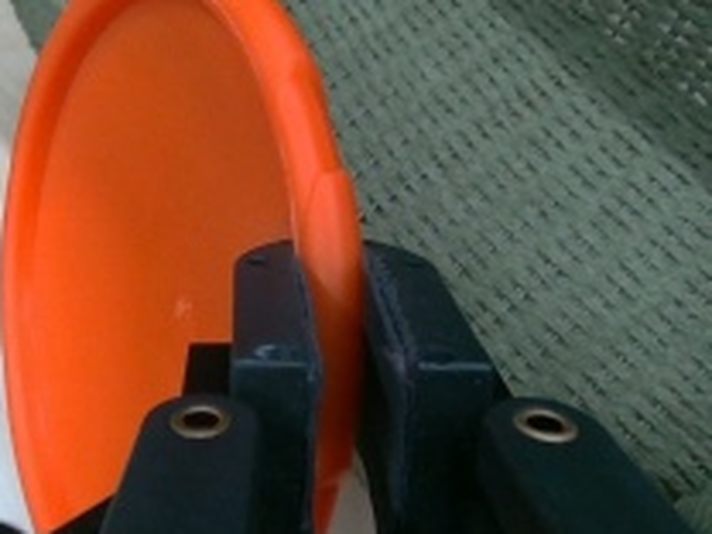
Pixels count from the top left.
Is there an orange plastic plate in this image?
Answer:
yes
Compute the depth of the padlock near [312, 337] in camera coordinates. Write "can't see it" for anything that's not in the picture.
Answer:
can't see it
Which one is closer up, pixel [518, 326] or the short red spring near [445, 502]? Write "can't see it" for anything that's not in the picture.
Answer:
can't see it
